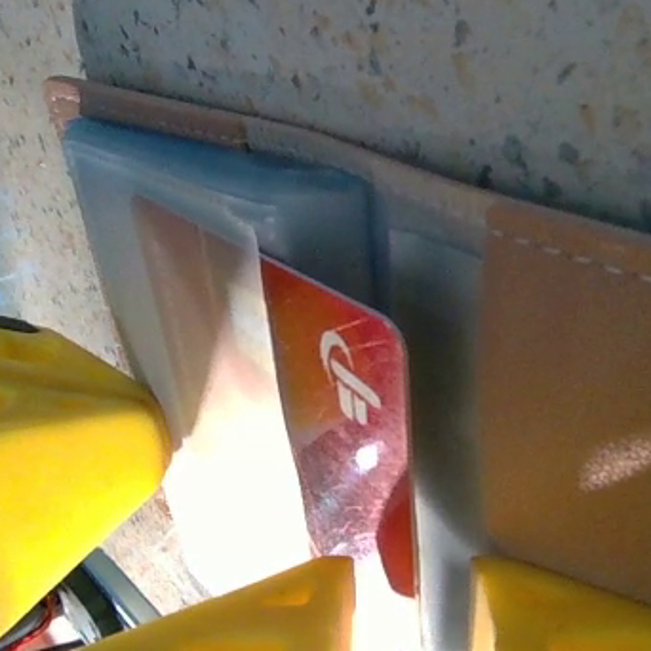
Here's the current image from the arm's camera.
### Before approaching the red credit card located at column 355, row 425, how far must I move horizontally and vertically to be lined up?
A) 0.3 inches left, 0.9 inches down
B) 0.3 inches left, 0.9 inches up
B)

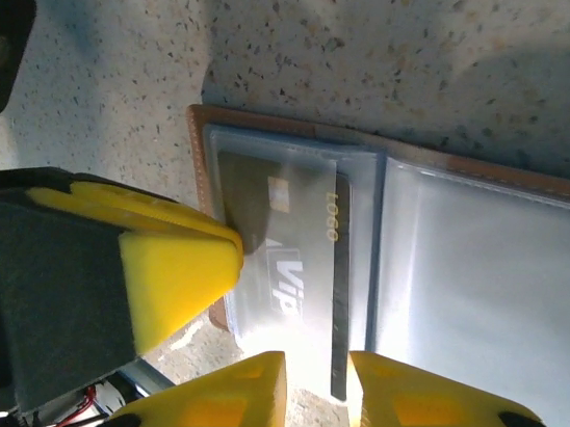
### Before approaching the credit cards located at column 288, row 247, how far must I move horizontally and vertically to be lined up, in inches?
0.3 inches left, 0.2 inches up

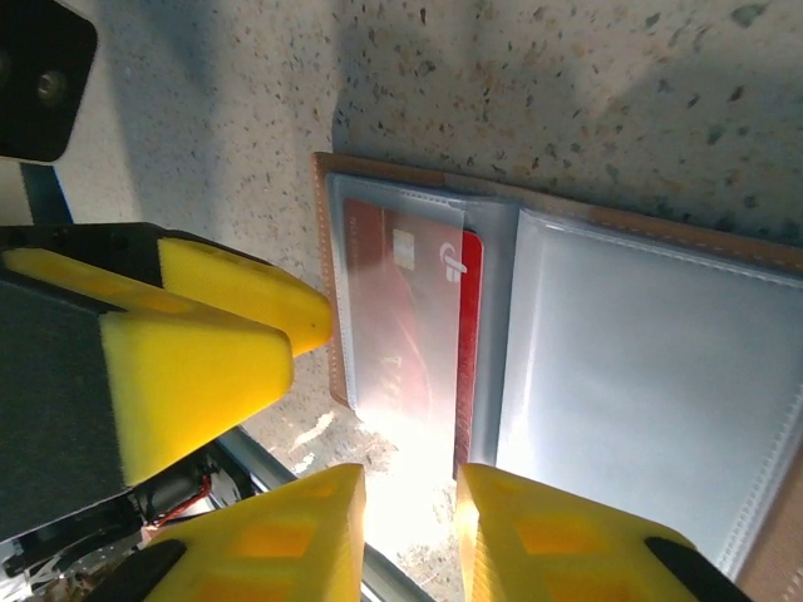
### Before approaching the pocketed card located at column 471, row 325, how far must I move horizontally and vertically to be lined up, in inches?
0.6 inches right, 0.4 inches up

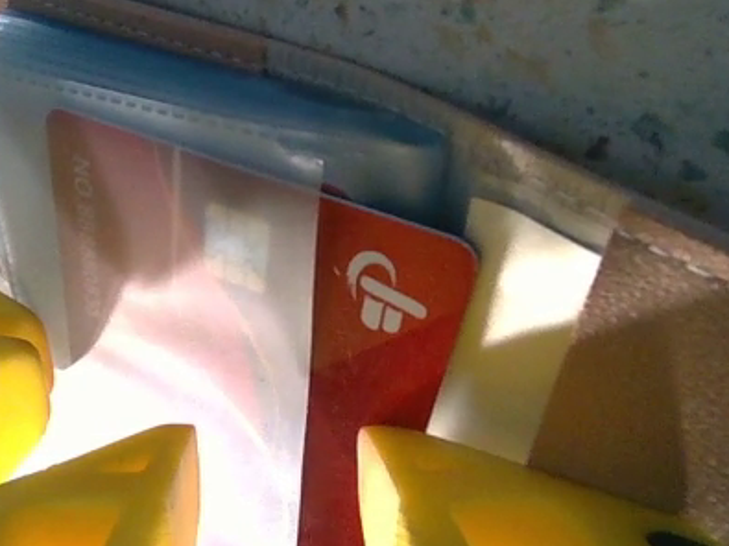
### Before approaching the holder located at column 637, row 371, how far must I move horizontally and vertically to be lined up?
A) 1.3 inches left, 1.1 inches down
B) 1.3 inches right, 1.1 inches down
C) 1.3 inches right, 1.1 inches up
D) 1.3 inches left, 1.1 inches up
C)

